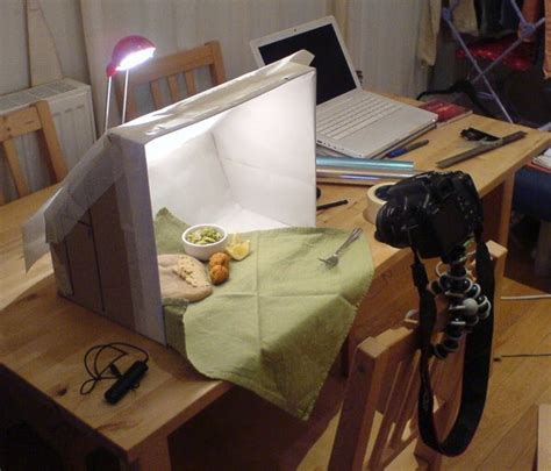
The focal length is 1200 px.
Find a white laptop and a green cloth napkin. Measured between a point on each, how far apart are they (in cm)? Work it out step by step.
White laptop: at (345, 93), depth: about 306.1 cm
Green cloth napkin: at (271, 312), depth: about 207.7 cm
Gap in the image plane: about 52.8 cm
Depth gap = 306.1 - 207.7 = 98.4 cm
Straight-line distance = sqrt(gap in the image plane^2 + depth gap^2) = sqrt(52.8^2 + 98.4^2) = 111.7 cm
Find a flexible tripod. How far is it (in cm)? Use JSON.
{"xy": [459, 304], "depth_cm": 185.0}
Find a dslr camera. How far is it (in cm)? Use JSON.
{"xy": [431, 214], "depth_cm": 176.3}
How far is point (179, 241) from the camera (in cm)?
226.3
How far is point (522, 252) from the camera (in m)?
3.621
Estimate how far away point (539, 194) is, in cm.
327.5
